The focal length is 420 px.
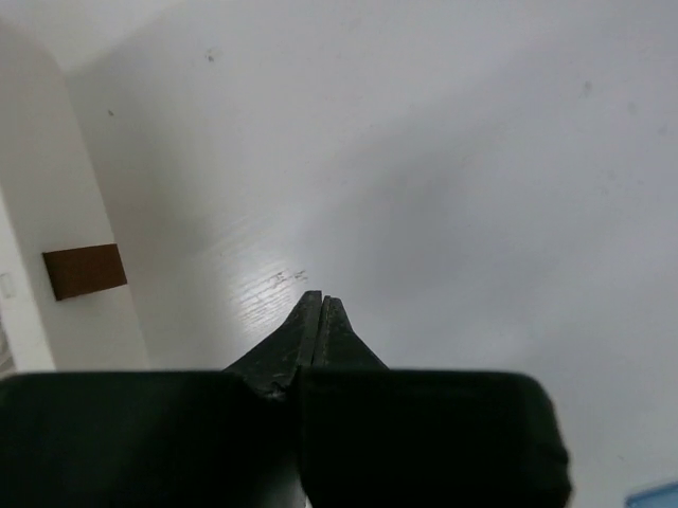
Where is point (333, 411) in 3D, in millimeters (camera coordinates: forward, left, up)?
(33, 0, -12)

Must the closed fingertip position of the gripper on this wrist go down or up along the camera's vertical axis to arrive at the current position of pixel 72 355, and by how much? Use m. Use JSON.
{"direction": "down", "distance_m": 0.022}

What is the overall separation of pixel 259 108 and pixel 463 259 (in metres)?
0.19

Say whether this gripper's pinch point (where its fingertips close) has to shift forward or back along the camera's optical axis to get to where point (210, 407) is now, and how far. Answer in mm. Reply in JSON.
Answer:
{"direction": "back", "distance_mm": 116}

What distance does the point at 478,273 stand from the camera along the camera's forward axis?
1.018ft

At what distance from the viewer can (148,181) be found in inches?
11.75

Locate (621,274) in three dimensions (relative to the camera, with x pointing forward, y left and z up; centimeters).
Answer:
(31.5, -21.6, -1.3)

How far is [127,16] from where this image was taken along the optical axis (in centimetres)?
29.4

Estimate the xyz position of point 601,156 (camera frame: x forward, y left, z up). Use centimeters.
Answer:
(31.1, -19.8, 7.7)

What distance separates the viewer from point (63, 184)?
18.6 cm

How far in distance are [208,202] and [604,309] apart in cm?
30.8

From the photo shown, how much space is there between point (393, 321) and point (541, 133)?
0.18 meters

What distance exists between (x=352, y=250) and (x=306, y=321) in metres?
0.20

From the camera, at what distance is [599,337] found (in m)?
0.32

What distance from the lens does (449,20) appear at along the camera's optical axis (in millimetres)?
303

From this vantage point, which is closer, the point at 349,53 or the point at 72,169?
the point at 72,169

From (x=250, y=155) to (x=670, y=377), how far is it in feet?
1.19

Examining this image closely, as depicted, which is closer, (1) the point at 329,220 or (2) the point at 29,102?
(2) the point at 29,102

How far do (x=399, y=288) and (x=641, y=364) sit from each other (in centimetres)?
19.8

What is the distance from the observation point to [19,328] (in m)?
0.15

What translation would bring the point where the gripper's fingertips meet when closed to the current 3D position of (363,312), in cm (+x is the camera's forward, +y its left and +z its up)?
(15.9, -2.4, -2.4)

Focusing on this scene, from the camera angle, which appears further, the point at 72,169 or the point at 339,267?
the point at 339,267

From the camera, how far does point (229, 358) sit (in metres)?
0.30

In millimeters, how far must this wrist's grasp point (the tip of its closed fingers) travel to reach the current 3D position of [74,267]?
105

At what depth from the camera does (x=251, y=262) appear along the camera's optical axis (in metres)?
0.30
